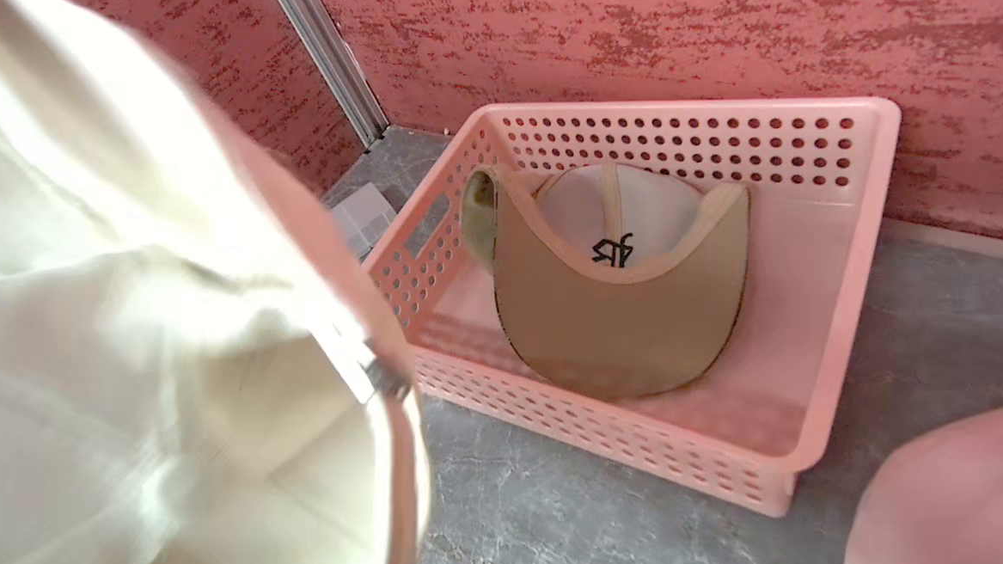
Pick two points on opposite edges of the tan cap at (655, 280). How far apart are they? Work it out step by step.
Physical size ≈ 16.7 cm
Endpoints: (494, 280), (744, 280)
Size in the image = 744 - 494 = 250 px
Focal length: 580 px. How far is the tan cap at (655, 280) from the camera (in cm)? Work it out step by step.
Depth = focal length * physical size / size in the image = 580 * 16.7 / 250 = 38.7 cm
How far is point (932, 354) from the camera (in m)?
0.348
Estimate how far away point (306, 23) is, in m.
0.709
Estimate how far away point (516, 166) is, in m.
0.577
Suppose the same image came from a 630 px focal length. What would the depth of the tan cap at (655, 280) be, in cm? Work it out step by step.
Depth = focal length * physical size / size in the image = 630 * 16.7 / 250 = 42.1 cm
